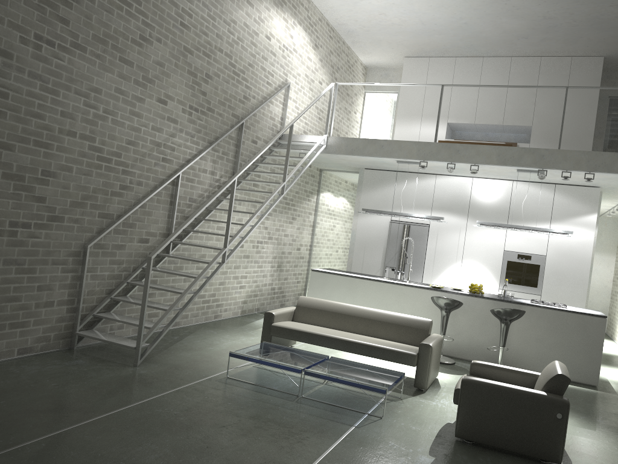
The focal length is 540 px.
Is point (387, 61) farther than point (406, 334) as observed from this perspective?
Yes

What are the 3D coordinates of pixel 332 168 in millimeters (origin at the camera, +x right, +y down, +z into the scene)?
(499, -1355, 11496)

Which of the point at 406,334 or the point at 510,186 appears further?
the point at 510,186

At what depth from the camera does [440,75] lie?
1234 centimetres

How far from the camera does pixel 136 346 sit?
544 cm

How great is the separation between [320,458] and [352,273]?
17.7ft

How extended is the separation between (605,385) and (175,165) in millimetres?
6644

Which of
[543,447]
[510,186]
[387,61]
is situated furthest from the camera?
[387,61]

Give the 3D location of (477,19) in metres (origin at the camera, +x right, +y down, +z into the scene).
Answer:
(3.19, -4.03, 10.16)

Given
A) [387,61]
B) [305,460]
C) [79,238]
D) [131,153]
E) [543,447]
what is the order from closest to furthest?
1. [305,460]
2. [543,447]
3. [79,238]
4. [131,153]
5. [387,61]

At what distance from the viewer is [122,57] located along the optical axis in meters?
5.97

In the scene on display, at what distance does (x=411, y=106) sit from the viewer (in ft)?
41.2

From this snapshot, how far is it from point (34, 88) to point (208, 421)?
3.43m

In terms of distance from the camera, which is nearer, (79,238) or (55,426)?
(55,426)

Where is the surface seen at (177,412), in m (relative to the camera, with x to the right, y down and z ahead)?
(-1.06, 1.45, 4.32)

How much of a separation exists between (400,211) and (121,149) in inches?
229

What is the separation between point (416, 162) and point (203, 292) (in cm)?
411

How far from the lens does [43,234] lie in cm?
529

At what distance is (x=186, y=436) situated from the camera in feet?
12.7

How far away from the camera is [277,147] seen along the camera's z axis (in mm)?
9567

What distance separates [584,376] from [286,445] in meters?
5.25

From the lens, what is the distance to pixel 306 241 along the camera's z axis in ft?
37.7

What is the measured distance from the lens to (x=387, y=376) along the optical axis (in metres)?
5.34
